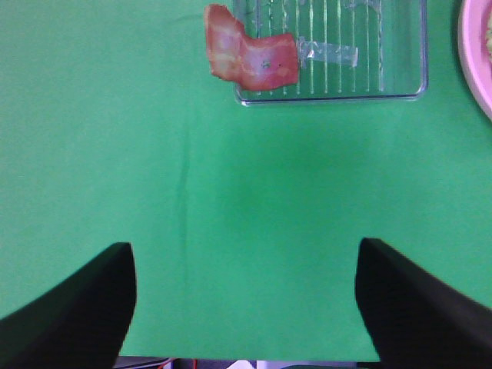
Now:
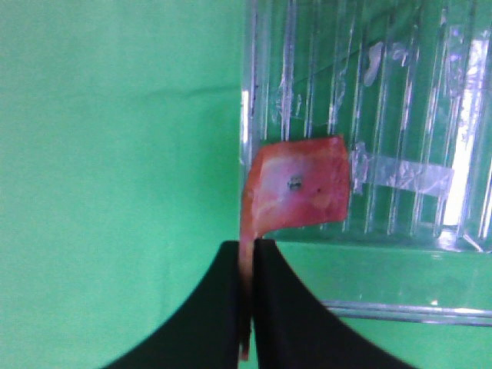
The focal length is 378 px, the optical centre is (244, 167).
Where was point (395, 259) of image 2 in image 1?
[332, 110]
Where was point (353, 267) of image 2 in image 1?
[307, 118]
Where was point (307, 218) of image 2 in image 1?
[275, 84]
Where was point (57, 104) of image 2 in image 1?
[124, 31]
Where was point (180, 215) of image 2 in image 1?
[197, 94]
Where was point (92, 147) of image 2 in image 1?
[144, 55]
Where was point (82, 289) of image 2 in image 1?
[135, 151]
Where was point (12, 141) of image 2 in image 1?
[96, 56]
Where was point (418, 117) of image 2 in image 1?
[332, 19]
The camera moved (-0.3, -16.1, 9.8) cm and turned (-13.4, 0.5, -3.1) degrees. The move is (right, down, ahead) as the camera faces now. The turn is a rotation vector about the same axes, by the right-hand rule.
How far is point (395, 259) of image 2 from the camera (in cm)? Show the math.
Match in image 1: (332, 110)
Lens distortion: small
With the camera's turn undone = (332, 110) rotated by (13.4, -0.5, 3.1) degrees = (340, 20)
Disparity in y = 20 - 259 = -239 px
Pixels from centre = 20 - 167 = -147 px
Depth = (focal length × move down - pixels from centre × move ahead) / disparity = (378 × (-16.1) - (-147) × 9.8) / (-239) = (-6085.8 - (-1440.6)) / (-239) = -4645.2 / (-239) = 19.4 cm
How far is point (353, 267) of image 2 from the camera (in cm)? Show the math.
Match in image 1: (307, 118)
Lens distortion: small
With the camera's turn undone = (307, 118) rotated by (13.4, -0.5, 3.1) degrees = (312, 27)
Disparity in y = 27 - 267 = -240 px
Pixels from centre = 27 - 167 = -140 px
Depth = (focal length × move down - pixels from centre × move ahead) / disparity = (378 × (-16.1) - (-140) × 9.8) / (-240) = (-6085.8 - (-1372)) / (-240) = -4713.8 / (-240) = 19.6 cm
